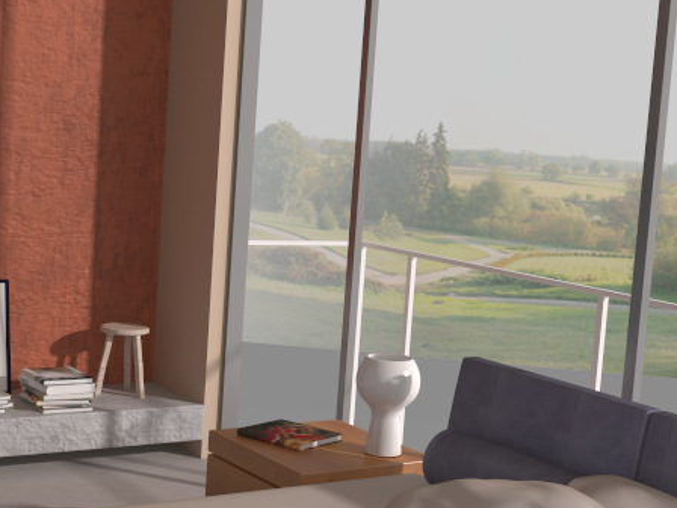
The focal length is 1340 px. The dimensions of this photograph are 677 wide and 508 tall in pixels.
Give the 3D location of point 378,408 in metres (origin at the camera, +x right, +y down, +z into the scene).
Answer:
(0.14, 0.53, 4.58)

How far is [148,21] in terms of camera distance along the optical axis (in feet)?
22.3

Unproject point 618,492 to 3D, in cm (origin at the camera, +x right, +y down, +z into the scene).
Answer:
(74, 63, 350)

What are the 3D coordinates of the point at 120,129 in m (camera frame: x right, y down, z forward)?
(-1.10, -0.63, 6.79)

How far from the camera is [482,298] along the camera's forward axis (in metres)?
23.4

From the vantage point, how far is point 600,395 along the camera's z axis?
391cm

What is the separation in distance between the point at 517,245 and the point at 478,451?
1938 cm

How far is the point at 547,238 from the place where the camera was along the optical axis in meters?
23.1

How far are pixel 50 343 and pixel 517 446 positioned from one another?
328 cm

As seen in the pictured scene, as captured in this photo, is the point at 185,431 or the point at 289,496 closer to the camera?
the point at 289,496

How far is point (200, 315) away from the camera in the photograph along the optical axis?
21.7ft

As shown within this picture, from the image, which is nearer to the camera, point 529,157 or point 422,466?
point 422,466

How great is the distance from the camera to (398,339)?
23.6m

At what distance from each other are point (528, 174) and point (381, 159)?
2550mm

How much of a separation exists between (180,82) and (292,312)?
17038mm

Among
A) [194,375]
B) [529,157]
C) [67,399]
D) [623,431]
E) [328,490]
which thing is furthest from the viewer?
[529,157]

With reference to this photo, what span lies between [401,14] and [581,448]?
1970 cm

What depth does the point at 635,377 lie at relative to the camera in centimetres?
434

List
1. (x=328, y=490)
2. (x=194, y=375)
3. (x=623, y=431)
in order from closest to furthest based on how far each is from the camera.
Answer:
(x=623, y=431), (x=328, y=490), (x=194, y=375)

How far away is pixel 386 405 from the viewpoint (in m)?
4.55

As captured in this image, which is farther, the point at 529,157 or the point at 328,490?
the point at 529,157

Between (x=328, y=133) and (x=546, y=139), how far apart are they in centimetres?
376

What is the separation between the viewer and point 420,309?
23.5 metres
